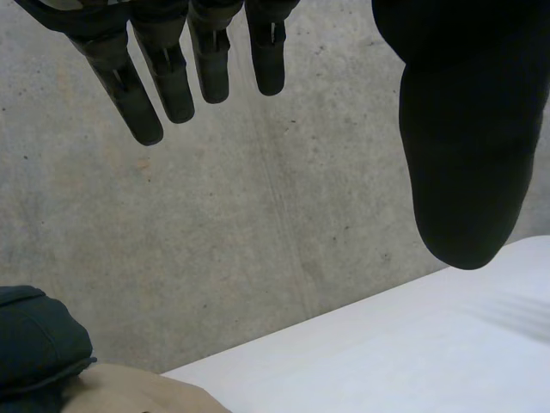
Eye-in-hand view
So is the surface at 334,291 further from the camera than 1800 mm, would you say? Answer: No.
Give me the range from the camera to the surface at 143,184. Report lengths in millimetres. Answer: I'd say 662 mm.
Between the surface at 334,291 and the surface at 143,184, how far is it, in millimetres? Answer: Around 464 mm.
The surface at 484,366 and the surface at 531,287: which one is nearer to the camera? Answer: The surface at 484,366, by the look of it.
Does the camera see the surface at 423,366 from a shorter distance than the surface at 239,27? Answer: Yes.
